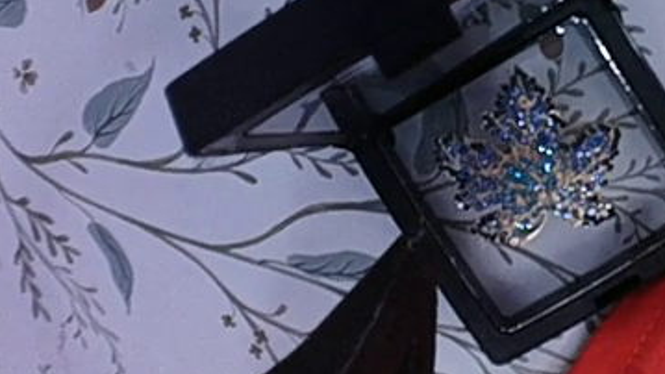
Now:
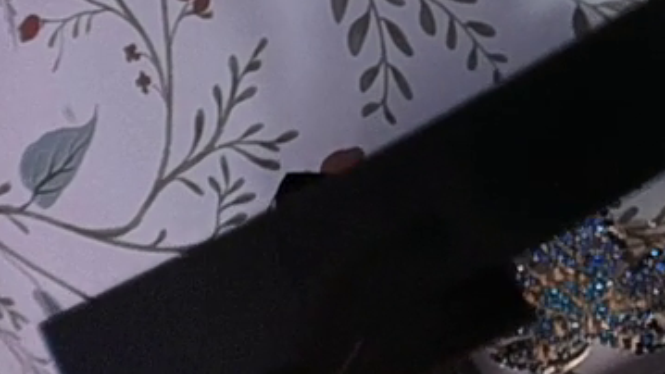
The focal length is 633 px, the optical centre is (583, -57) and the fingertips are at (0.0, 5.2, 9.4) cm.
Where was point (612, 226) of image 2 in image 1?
[554, 110]
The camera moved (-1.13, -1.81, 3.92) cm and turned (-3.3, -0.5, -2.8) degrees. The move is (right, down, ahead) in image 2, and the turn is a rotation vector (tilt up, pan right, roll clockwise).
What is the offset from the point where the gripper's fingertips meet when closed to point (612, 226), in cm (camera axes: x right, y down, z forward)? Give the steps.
Same point in image 1: (554, 110)
Lens distortion: too large to triangulate
Depth ≈ 9.8 cm
Right of the camera ≈ 0.5 cm
Down from the camera ≈ 4.7 cm
Offset = (right, down, depth) − fingertips = (0.5, 4.7, 9.8) − (0.0, 5.2, 9.4) = (0.5, -0.5, 0.4) cm
Between the fingers? maybe
